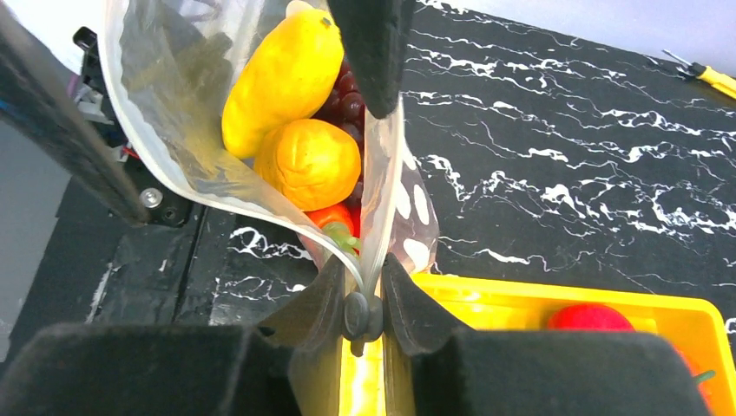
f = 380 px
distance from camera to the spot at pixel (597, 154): 0.477m
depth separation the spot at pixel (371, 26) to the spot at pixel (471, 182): 0.312m
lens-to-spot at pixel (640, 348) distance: 0.032m
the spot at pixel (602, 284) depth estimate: 0.419m
